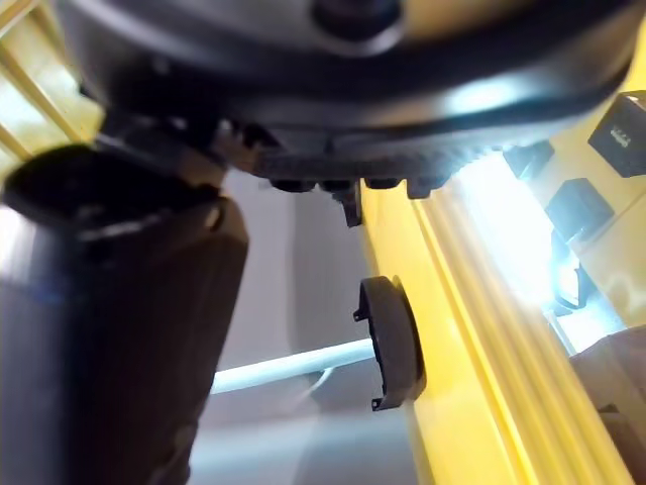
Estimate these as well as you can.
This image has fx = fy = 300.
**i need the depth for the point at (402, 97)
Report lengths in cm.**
About 4.6 cm from the camera.

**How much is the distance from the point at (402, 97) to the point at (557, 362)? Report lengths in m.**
My estimate is 0.167 m.

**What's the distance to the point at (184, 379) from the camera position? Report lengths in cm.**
The depth is 6.5 cm.

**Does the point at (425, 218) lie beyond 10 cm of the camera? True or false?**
True.

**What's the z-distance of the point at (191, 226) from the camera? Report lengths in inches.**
That's 2.1 in.

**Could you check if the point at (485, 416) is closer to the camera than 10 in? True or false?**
True.

